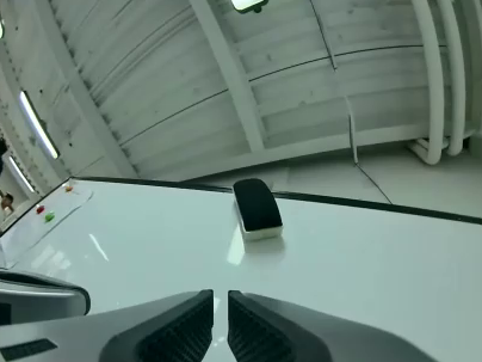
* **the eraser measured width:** 5.7 centimeters.
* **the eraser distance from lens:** 24.1 centimeters.
